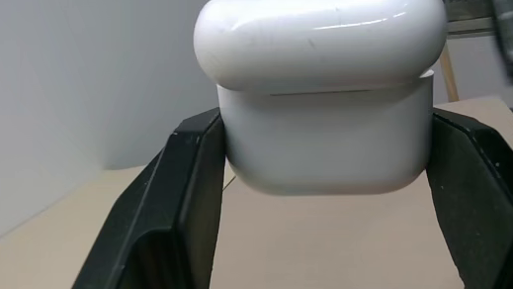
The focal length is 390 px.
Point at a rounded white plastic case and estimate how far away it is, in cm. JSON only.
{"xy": [321, 74], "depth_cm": 7.2}
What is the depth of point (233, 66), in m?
0.07
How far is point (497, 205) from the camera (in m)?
0.06
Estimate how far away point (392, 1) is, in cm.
6.9
